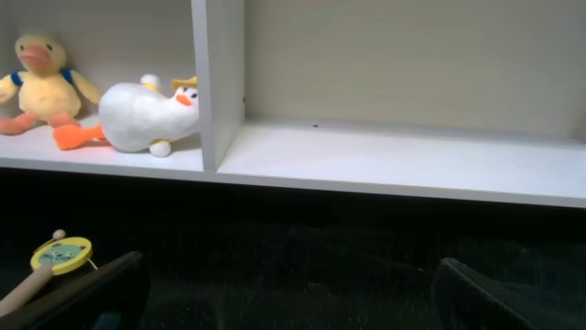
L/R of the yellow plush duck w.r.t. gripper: left
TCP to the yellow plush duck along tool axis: 29.4 cm
